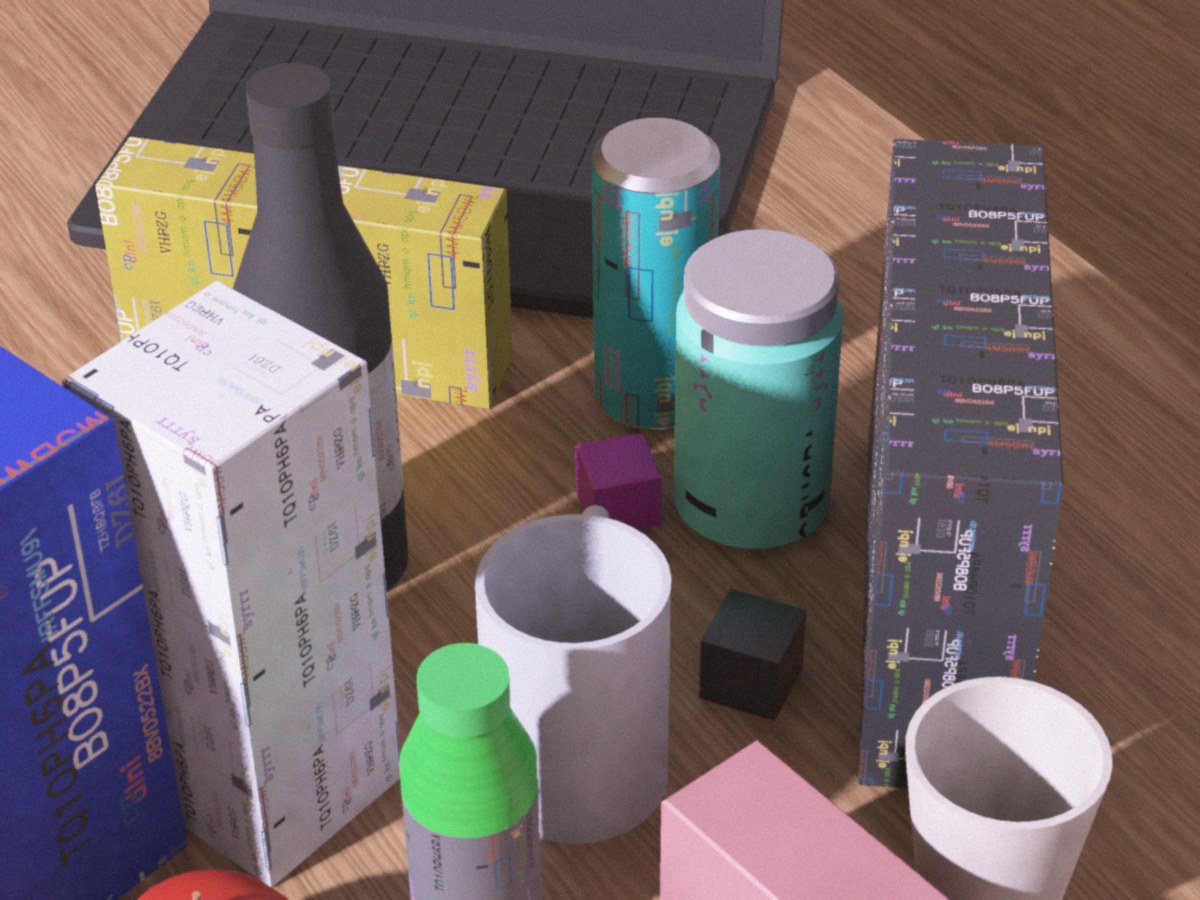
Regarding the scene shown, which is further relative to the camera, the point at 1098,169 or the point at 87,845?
the point at 1098,169

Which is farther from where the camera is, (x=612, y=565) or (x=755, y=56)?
(x=755, y=56)

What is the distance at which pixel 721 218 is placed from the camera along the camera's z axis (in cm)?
120.6

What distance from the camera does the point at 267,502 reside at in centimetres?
80.9

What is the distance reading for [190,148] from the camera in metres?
1.109

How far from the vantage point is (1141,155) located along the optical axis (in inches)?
94.40

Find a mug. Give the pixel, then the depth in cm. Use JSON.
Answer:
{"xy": [588, 686], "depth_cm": 87.3}

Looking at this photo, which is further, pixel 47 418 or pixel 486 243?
pixel 486 243

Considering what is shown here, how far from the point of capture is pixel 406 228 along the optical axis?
106.3 centimetres

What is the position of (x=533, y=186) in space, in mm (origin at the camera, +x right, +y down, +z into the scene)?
(-33, -129, 1228)

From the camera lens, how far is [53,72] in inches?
52.45

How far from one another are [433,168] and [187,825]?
1.383ft

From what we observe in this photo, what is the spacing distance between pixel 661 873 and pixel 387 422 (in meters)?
0.216

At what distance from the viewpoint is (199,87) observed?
1298mm

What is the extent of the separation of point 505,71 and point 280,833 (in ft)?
1.742

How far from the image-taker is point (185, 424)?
0.795m

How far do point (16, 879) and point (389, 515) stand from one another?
224mm

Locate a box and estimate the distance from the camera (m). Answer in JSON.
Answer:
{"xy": [257, 570], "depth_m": 0.821}

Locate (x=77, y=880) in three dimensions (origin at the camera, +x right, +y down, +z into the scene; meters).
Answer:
(-0.184, 0.152, 0.883)
